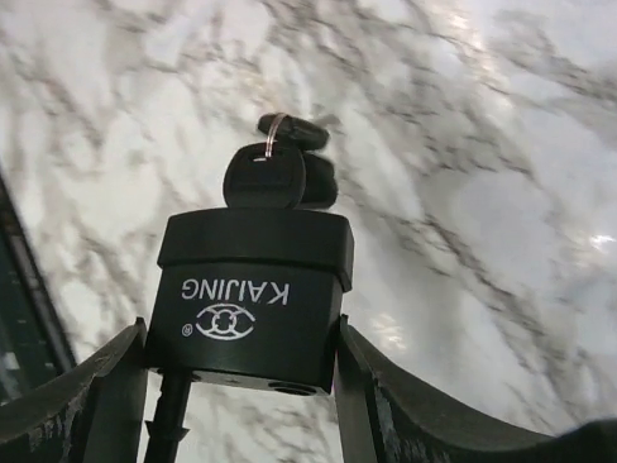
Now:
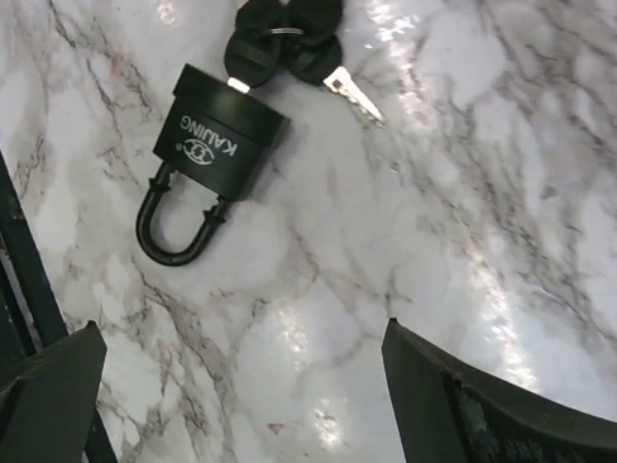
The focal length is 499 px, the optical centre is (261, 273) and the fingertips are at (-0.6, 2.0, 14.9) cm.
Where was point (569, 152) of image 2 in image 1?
[325, 75]
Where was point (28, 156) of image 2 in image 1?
[13, 162]
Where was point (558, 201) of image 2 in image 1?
[326, 115]
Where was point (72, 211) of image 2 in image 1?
[41, 195]
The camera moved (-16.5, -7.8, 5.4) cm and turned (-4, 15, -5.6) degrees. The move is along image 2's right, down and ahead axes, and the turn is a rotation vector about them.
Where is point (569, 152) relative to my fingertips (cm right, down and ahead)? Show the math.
Same point in image 1: (325, 75)
Lens distortion: small
Without the rotation = (325, 75) rotated by (4, -15, 5.6) degrees = (215, 35)
Disparity in x = 215 - 569 = -354 px
Pixels from centre = 215 - 261 = -46 px
Depth = (focal length * move right - pixels from centre * move ahead) / disparity = (499 * (-16.5) - (-46) * 5.4) / (-354) = (-8233.5 - (-248.4)) / (-354) = -7985.1 / (-354) = 22.6 cm
Right of the camera: about 14.2 cm
Down from the camera: about -5.5 cm
Offset = (right, down, depth) - fingertips = (14.2, -5.5, 22.6) - (-0.6, 2.0, 14.9) = (14.8, -7.5, 7.7) cm
If I closed now, would that point be between the fingertips? no
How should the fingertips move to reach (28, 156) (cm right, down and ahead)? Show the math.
Same point in image 1: (13, 162)
Lens distortion: small
Without the rotation = (13, 162) rotated by (4, -15, 5.6) degrees = (-170, 63)
Disparity in x = -170 - 28 = -198 px
Pixels from centre = -170 - 261 = -431 px
Depth = (focal length * move right - pixels from centre * move ahead) / disparity = (499 * (-16.5) - (-431) * 5.4) / (-198) = (-8233.5 - (-2327.4)) / (-198) = -5906.1 / (-198) = 29.8 cm
Right of the camera: about -14.1 cm
Down from the camera: about -7.1 cm
Offset = (right, down, depth) - fingertips = (-14.1, -7.1, 29.8) - (-0.6, 2.0, 14.9) = (-13.5, -9.1, 14.9) cm
If I closed now, would that point be between the fingertips? no
